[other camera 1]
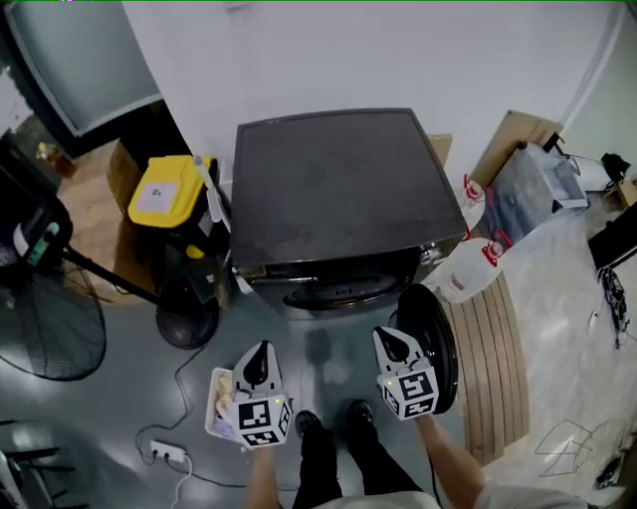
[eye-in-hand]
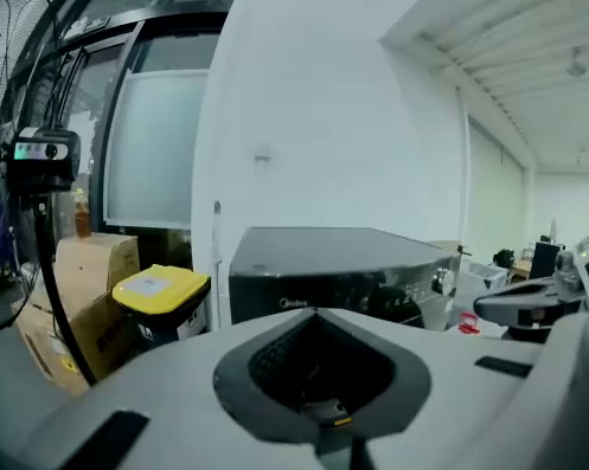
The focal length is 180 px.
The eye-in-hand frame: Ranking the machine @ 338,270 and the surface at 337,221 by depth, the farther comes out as the surface at 337,221.
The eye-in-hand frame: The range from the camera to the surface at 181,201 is 121.5 cm.
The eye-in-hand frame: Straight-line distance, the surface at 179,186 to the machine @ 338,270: 135.0 cm.
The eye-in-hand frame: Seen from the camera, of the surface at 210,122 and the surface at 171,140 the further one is the surface at 171,140.
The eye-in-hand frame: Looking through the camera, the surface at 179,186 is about 119.0 cm away.
